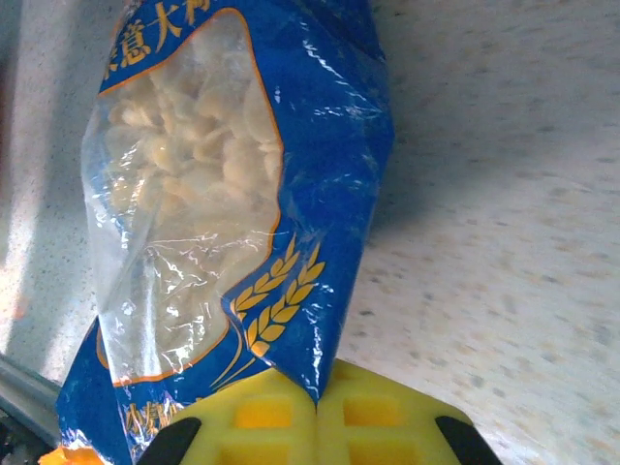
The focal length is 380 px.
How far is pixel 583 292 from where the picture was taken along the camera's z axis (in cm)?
11.8

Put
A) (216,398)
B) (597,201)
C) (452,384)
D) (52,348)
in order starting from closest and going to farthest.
(216,398) → (597,201) → (452,384) → (52,348)

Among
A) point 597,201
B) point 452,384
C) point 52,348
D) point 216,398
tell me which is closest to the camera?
point 216,398

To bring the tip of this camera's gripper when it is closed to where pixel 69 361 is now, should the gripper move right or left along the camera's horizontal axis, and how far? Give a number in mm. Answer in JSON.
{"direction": "left", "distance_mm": 191}

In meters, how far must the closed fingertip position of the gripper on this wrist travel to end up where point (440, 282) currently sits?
0.070

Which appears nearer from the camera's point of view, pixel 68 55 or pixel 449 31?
pixel 449 31

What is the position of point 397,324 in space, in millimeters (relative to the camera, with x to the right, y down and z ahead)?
(34, 35, 151)

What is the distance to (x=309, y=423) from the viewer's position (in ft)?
0.204

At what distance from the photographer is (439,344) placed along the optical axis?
0.463 ft

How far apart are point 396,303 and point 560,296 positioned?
56mm

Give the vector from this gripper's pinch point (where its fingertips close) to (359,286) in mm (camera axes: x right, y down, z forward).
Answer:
(19, -14, 67)

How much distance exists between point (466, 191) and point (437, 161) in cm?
1.6

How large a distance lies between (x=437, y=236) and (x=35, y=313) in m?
0.353

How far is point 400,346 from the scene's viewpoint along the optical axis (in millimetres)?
149

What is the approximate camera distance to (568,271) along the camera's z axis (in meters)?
0.120

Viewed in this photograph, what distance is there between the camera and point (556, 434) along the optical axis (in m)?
0.120

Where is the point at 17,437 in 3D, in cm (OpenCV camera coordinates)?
(-25.4, 17.4, 32.5)

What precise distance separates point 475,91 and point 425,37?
0.032m

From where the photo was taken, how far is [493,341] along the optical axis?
0.131 meters

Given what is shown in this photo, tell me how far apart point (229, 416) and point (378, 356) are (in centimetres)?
9.9

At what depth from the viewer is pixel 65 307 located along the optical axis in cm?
30.2

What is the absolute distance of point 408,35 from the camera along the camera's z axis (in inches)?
6.08

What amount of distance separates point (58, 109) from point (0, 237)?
15.9cm

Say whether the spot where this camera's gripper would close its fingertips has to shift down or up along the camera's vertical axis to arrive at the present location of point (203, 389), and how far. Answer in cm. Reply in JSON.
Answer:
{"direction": "down", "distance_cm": 1.8}

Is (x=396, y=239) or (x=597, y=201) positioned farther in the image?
(x=396, y=239)

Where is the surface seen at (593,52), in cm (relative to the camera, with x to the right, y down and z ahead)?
(9.0, -5.9, 12.0)
